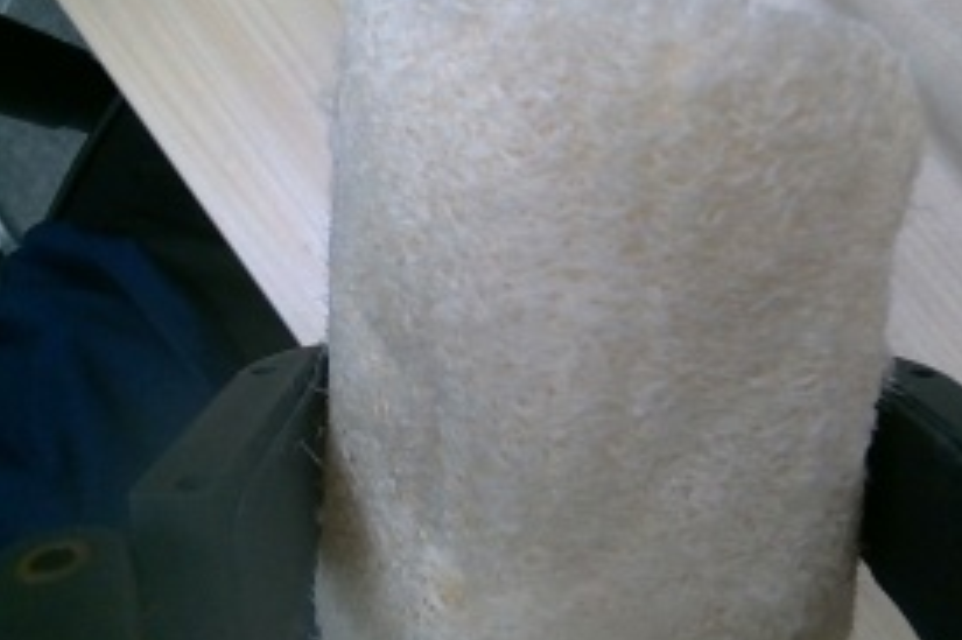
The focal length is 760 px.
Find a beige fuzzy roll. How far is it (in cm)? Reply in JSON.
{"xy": [631, 148], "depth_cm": 6.1}
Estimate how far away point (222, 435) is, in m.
0.078
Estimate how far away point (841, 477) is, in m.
0.077
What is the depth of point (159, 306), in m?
0.333
